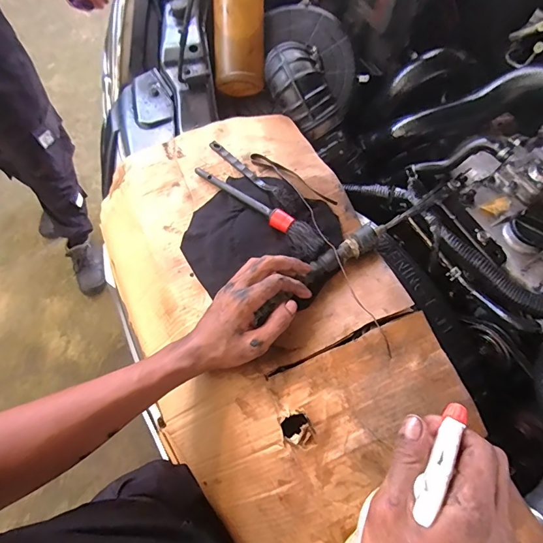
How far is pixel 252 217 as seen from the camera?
539 millimetres

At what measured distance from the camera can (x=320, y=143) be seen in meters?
0.644

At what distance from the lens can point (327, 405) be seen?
17.39 inches

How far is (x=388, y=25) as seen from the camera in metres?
0.716

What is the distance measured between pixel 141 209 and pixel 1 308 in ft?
4.286

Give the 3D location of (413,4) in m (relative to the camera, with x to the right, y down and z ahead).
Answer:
(0.243, -0.458, 0.678)

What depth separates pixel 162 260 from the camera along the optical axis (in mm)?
543

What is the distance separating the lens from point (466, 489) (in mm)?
254

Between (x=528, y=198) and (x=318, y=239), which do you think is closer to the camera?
(x=318, y=239)

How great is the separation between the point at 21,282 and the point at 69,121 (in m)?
0.908

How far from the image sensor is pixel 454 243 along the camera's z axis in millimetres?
537

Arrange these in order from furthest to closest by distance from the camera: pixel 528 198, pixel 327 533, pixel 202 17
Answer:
pixel 202 17 → pixel 528 198 → pixel 327 533

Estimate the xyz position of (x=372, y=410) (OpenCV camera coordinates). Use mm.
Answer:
(111, 153, 435)

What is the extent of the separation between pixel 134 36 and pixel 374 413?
29.63 inches

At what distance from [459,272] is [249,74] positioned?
476mm

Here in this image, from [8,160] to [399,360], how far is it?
1431 mm

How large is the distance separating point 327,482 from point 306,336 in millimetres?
158

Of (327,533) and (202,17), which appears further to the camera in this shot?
(202,17)

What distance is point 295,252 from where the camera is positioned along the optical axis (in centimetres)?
51.1

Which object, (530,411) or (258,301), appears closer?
(258,301)

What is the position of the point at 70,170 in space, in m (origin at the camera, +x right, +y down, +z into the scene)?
(-0.698, -0.352, 1.371)

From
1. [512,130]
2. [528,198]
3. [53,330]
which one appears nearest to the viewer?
[528,198]

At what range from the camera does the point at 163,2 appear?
706 millimetres
